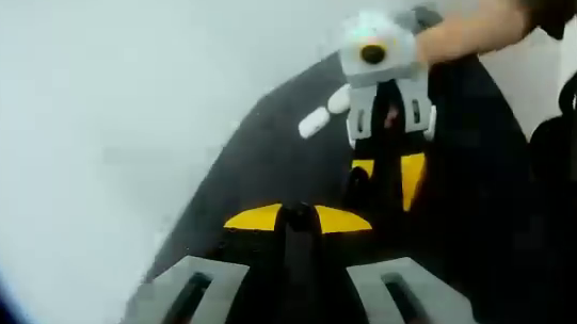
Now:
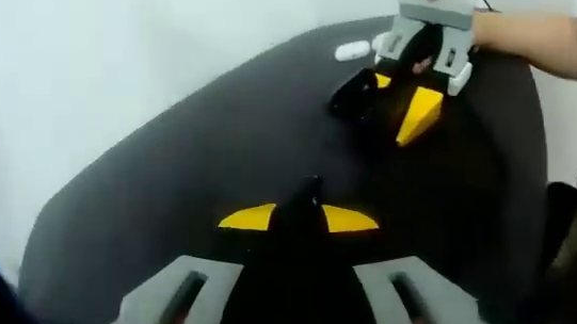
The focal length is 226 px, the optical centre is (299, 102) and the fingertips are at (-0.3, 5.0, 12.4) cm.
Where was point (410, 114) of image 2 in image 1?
[404, 184]
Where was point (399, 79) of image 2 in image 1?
[382, 158]
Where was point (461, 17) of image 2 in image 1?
[410, 67]
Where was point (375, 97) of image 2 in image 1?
[373, 190]
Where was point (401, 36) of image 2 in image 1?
[363, 110]
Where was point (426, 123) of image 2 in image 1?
[420, 183]
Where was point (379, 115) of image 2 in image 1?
[382, 200]
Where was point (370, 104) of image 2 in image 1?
[371, 195]
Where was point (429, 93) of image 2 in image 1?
[413, 158]
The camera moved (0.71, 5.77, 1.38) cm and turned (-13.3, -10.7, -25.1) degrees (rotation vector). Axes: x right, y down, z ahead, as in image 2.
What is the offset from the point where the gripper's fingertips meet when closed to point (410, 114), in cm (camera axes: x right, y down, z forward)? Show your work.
In image 1: (404, 184)
Lens distortion: too large to triangulate
Estimated depth ≈ 15.3 cm
Right of the camera ≈ 8.2 cm
Down from the camera ≈ 0.9 cm
Offset = (right, down, depth) - fingertips = (8.2, 0.9, 15.3) - (-0.3, 5.0, 12.4) = (8.5, -4.1, 2.9) cm
Would closing now pinch that exact spot? no
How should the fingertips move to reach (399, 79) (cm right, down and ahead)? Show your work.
In image 1: (382, 158)
Lens distortion: too large to triangulate
Estimated depth ≈ 18.6 cm
Right of the camera ≈ 8.8 cm
Down from the camera ≈ -2.1 cm
Offset = (right, down, depth) - fingertips = (8.8, -2.1, 18.6) - (-0.3, 5.0, 12.4) = (9.1, -7.1, 6.2) cm
Would closing now pinch that exact spot? no
